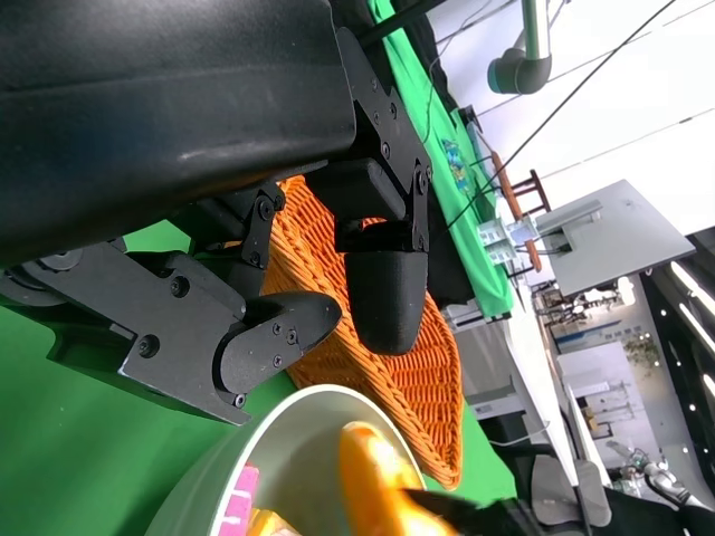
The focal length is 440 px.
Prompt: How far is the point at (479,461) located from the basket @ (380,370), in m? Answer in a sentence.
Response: From the point at (479,461) to the basket @ (380,370) it is 0.469 m.

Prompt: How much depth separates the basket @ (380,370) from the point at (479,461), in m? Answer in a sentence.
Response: The additional distance from the camera to the point at (479,461), beyond the basket @ (380,370), is 0.372 m.

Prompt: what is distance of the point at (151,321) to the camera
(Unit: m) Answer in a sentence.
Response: Looking through the camera, the point at (151,321) is about 0.081 m away.

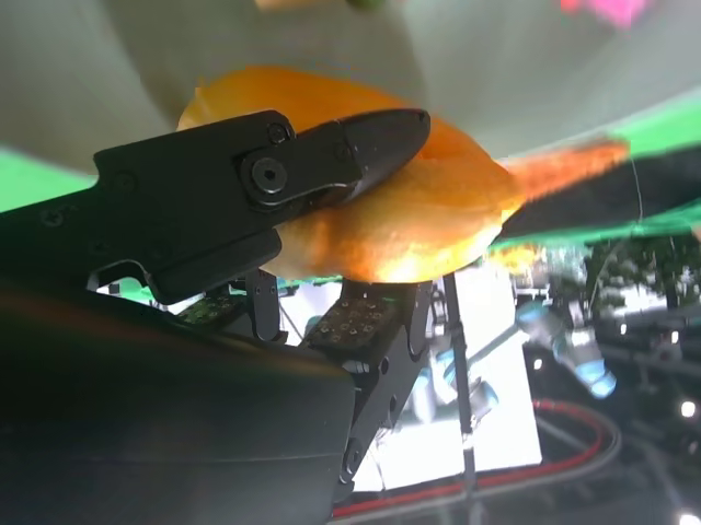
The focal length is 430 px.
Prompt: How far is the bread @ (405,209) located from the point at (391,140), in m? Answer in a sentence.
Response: From the bread @ (405,209) to the point at (391,140) it is 0.018 m.

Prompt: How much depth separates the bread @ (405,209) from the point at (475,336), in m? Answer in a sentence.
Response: The additional distance from the camera to the point at (475,336), beyond the bread @ (405,209), is 1.777 m.

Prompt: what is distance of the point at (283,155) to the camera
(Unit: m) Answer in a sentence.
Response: Looking through the camera, the point at (283,155) is about 0.082 m away.

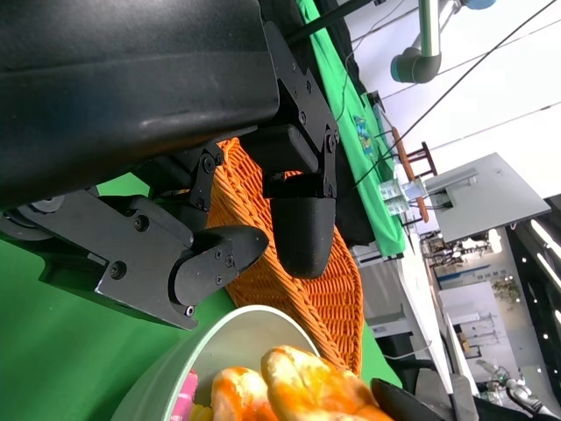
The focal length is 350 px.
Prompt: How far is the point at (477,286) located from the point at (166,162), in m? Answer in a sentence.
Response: From the point at (477,286) to the point at (166,162) it is 6.052 m.

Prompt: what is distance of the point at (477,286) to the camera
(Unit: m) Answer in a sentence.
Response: Looking through the camera, the point at (477,286) is about 5.253 m away.

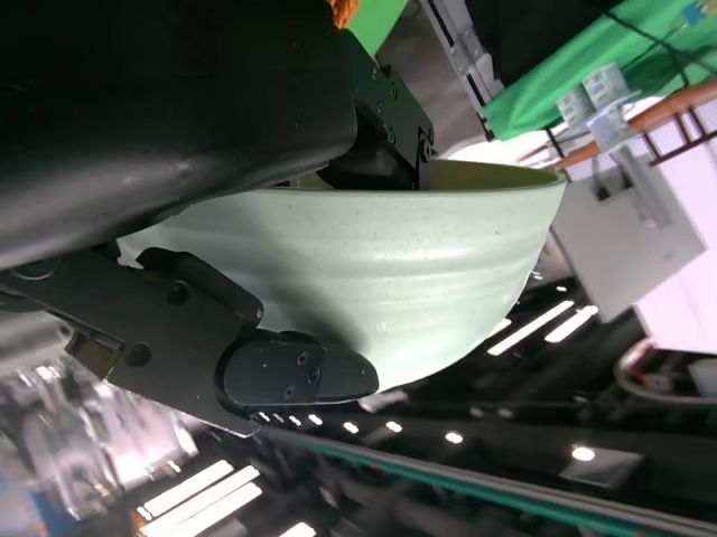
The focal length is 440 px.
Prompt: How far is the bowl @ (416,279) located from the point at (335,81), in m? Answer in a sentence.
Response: From the bowl @ (416,279) to the point at (335,81) it is 0.072 m.

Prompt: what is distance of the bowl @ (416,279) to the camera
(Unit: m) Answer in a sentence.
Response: Looking through the camera, the bowl @ (416,279) is about 0.150 m away.

